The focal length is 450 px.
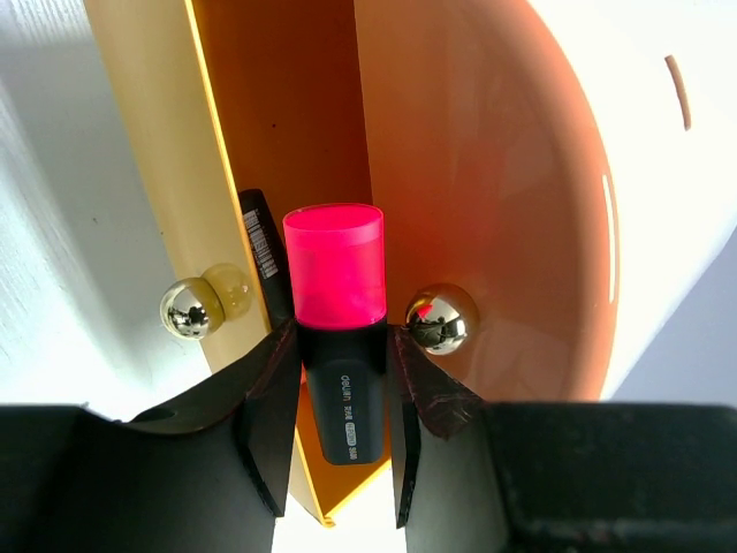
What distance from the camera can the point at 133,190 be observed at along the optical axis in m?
0.267

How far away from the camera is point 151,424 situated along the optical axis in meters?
0.065

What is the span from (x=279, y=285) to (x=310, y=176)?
56 millimetres

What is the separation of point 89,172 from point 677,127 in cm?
27.2

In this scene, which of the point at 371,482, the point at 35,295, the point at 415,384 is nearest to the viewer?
the point at 415,384

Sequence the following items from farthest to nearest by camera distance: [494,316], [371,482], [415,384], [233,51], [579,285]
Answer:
[371,482] > [233,51] > [494,316] > [579,285] > [415,384]

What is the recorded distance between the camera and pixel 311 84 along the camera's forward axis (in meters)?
0.210

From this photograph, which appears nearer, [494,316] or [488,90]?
[488,90]

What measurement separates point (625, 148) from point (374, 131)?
2.70 inches

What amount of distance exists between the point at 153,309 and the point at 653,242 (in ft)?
0.917

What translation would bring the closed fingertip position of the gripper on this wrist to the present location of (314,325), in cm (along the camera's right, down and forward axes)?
(-0.8, -0.4, -1.9)

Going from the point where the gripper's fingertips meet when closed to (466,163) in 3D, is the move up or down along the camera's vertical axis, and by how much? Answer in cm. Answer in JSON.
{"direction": "up", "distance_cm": 4.8}

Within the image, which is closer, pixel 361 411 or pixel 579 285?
pixel 579 285

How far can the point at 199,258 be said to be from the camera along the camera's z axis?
6.32 inches

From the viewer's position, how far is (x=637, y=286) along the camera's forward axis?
123mm

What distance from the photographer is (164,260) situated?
293 millimetres

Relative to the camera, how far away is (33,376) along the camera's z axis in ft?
0.859

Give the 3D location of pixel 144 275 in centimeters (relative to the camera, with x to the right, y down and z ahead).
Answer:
(-13.7, -0.3, 28.7)

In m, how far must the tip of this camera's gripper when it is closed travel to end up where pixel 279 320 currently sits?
0.082

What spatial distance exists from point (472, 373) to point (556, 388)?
0.029 metres

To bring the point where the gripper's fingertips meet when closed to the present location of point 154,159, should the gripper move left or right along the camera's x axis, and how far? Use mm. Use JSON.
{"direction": "left", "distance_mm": 65}

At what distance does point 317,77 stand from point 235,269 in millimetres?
116

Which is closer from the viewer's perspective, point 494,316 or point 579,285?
point 579,285

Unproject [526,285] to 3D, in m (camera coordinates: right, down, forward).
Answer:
(0.046, 0.001, 0.123)

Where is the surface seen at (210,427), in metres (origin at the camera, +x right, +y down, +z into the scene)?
(-0.021, 0.020, 0.063)

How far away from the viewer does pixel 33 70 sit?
22.0 centimetres

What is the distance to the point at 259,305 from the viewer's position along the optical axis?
0.140 metres
